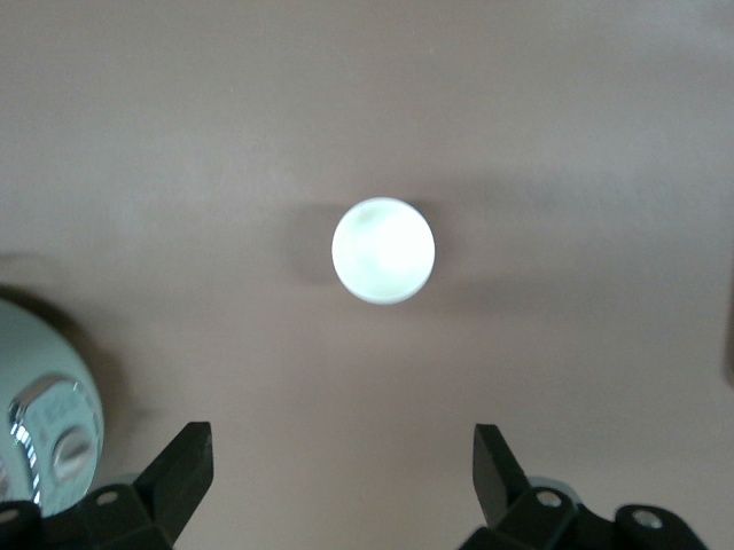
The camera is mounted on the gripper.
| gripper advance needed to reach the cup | 18.8 cm. |
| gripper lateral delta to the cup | 2.1 cm to the right. |
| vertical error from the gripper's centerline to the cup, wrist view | 6.8 cm up. |
